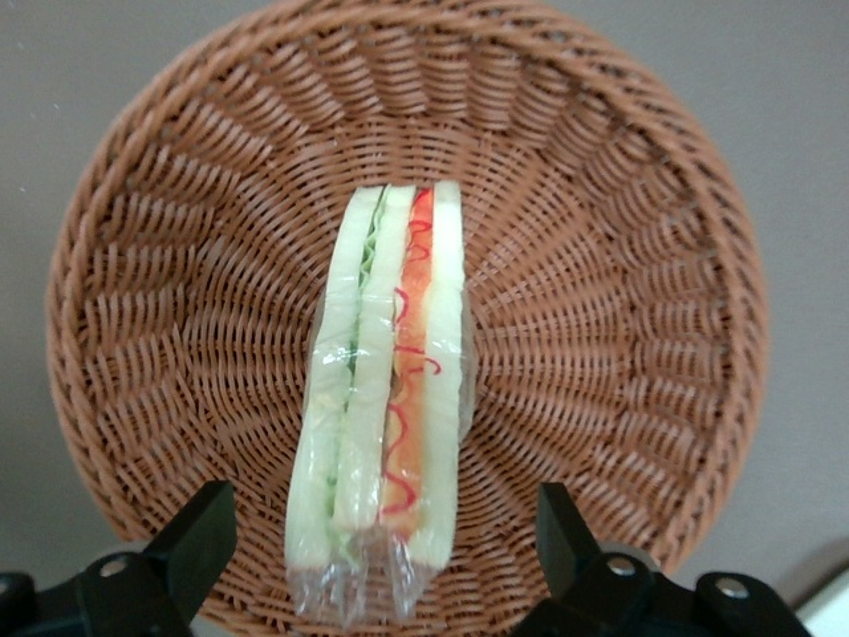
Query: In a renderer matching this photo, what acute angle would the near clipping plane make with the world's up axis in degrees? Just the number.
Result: 80
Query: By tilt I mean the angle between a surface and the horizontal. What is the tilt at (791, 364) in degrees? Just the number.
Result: 0
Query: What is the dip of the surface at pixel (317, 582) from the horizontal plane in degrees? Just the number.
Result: 5
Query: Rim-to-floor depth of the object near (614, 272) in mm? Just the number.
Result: 46
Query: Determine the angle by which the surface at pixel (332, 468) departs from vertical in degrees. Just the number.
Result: 49
